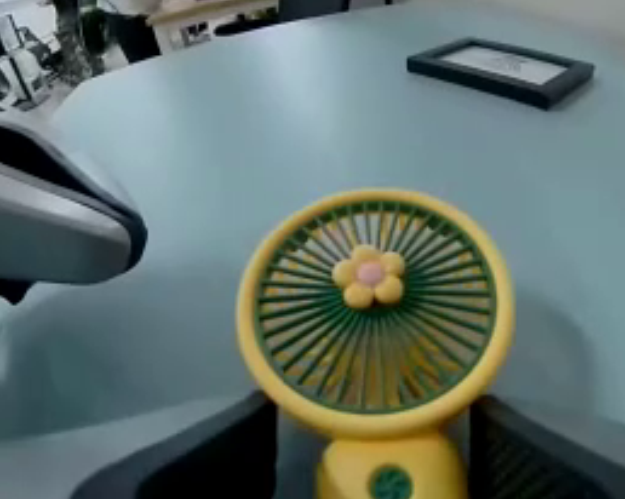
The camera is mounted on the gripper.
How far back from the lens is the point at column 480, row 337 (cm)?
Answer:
Looks like 8.5 centimetres.
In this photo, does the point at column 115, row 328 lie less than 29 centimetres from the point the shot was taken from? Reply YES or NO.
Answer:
YES
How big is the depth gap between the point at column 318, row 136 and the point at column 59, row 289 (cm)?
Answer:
Around 6.6 centimetres, I think.
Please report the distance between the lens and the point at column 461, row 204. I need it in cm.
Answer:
Roughly 18.2 centimetres.
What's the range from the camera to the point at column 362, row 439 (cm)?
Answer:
Looks like 7.7 centimetres.
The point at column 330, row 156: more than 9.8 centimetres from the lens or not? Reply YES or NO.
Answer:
YES
